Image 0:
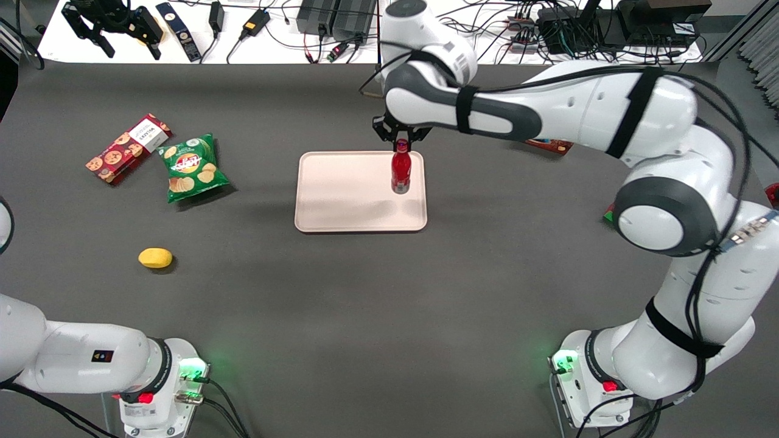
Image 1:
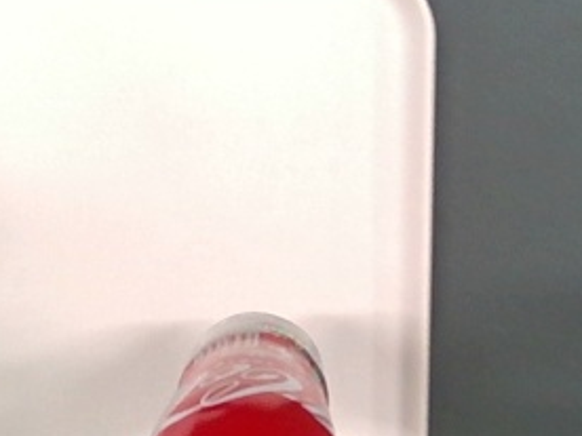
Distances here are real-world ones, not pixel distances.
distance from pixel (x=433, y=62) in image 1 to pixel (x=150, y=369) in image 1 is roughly 19 cm
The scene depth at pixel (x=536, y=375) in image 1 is 39 cm.
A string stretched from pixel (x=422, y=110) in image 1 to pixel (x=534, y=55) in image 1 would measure 6 cm.
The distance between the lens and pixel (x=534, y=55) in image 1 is 37 cm.
